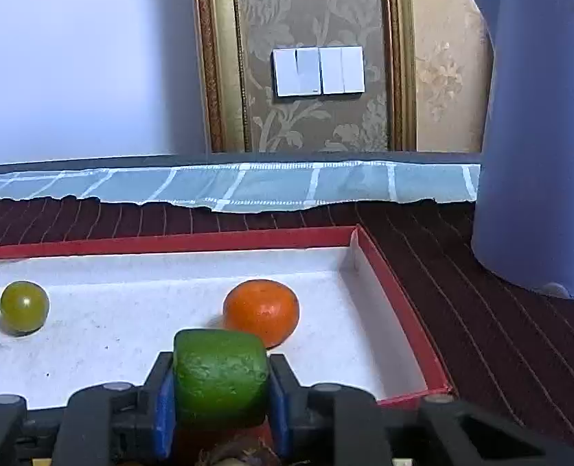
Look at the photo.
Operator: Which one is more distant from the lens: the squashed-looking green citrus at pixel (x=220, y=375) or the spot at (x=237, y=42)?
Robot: the spot at (x=237, y=42)
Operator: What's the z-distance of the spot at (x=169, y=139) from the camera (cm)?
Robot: roughly 100.7 cm
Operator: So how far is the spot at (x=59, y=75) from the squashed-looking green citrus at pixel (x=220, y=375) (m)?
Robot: roughly 0.979 m
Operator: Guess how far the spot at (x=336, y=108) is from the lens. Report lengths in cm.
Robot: roughly 95.1 cm
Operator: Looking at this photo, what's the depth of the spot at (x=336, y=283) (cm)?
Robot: roughly 35.6 cm
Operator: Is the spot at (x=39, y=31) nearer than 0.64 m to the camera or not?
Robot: no
